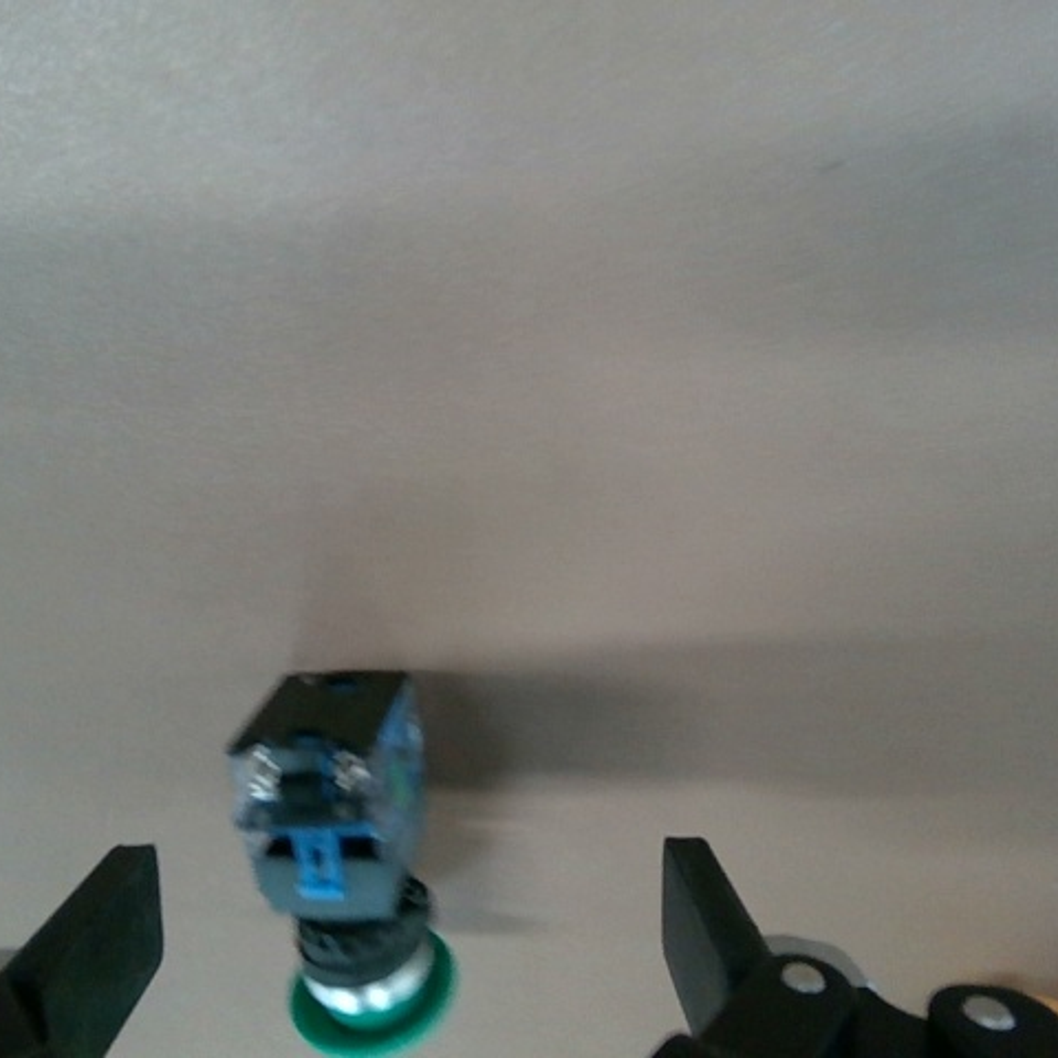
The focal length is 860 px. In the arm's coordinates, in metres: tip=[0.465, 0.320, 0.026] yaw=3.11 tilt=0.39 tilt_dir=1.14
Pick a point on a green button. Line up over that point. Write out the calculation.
Green button: pixel (333, 851)
Going straight down, the gripper lands at: (418, 853)
Gap right in the picture ≈ -0.013 m
Gap up in the picture ≈ 0.009 m
Picture right, in the arm's axes = (cos(yaw), sin(yaw)) = (cos(3.11), sin(3.11)) = (-1.000, 0.032)
Picture up, in the arm's axes = (-sin(yaw), cos(yaw)) = (-0.032, -1.000)
Move = gap right * picture right + gap up * picture up = -0.013 * (-1.000, 0.032) + 0.009 * (-0.032, -1.000) = (0.013, -0.009) m
Goal = tip + move = (0.465, 0.320) + (0.013, -0.009) = (0.478, 0.311) m
Distance to move = sqrt(0.013^2 + (-0.009)^2) = 0.016 m
Lined up already (within 0.02 m)? 0.016 < 0.02, so yes
